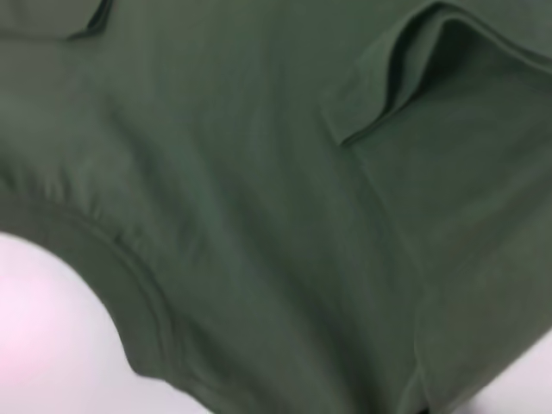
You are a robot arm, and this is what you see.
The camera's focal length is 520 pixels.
the point at (384,17) distance from lens: 25 centimetres
distance camera to the point at (379,28): 25 centimetres
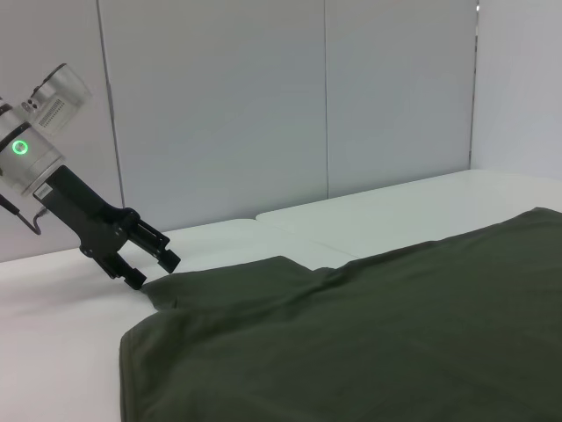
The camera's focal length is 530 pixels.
the point at (193,401) distance from lens: 38 centimetres
distance camera to the point at (488,158): 118 centimetres
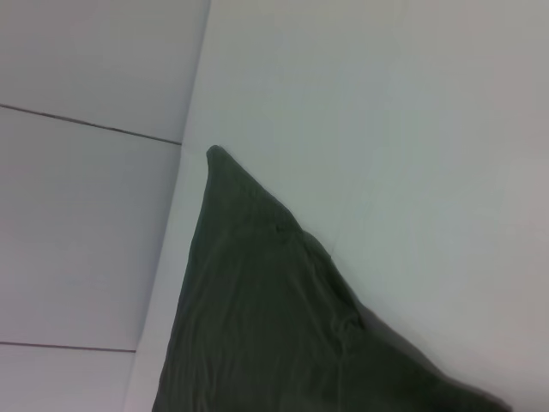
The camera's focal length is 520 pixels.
the point at (512,152) distance from lens: 22 centimetres
distance camera to the point at (78,171): 84 centimetres
